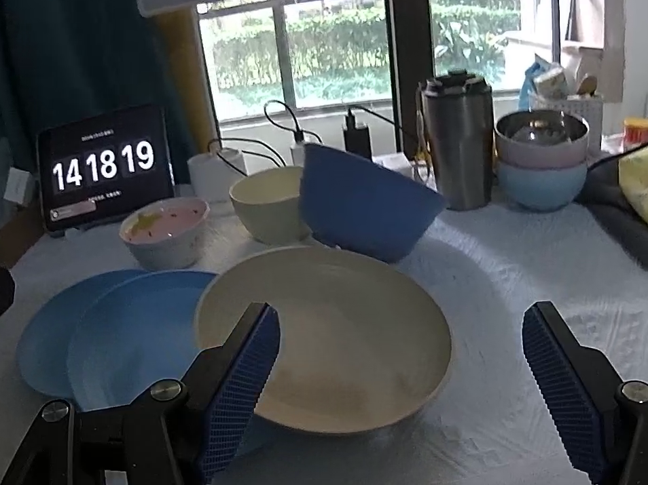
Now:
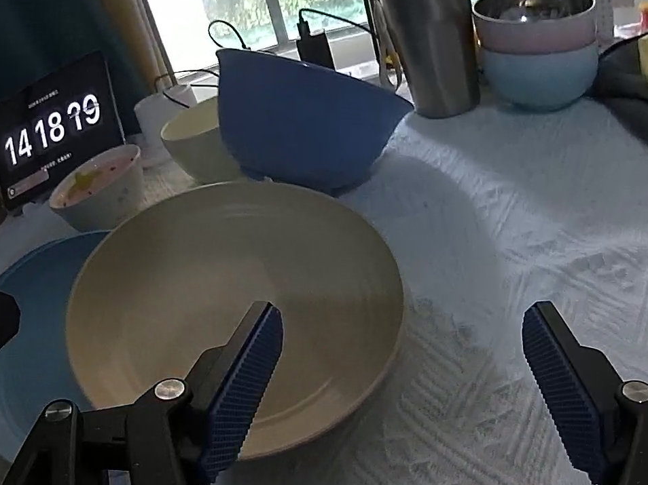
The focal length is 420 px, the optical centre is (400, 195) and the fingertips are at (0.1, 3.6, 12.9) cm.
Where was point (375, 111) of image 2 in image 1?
[421, 205]
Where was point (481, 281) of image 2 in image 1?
[495, 334]
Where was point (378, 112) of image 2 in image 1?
[423, 206]
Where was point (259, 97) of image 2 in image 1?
[335, 185]
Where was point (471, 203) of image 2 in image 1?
[488, 278]
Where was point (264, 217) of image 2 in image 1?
[340, 276]
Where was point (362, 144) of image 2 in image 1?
[409, 228]
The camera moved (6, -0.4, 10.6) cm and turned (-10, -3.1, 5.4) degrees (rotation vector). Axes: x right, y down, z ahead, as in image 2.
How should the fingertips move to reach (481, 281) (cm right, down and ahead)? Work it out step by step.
Same point in image 1: (495, 334)
Lens distortion: too large to triangulate
Depth by eye ≈ 22.9 cm
Right of the camera ≈ 4.5 cm
Down from the camera ≈ 4.9 cm
From the fingertips = (right, down, depth) - fingertips = (4.5, 4.9, 22.9) - (0.1, 3.6, 12.9) = (4.4, 1.3, 10.0) cm
Between the fingers? no
